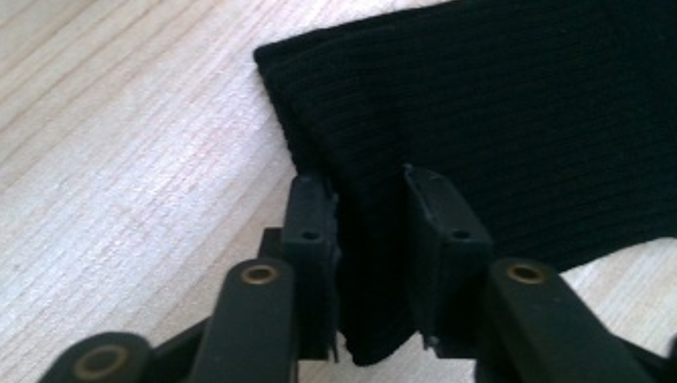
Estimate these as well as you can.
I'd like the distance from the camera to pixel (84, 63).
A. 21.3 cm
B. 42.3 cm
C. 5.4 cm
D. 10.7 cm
D. 10.7 cm
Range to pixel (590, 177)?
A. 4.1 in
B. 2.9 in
A. 4.1 in
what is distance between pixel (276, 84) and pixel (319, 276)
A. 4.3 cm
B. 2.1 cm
A. 4.3 cm
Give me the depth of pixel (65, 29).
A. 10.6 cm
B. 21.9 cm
A. 10.6 cm
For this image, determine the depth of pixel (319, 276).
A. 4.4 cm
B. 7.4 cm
B. 7.4 cm
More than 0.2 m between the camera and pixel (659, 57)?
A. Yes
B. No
B. No
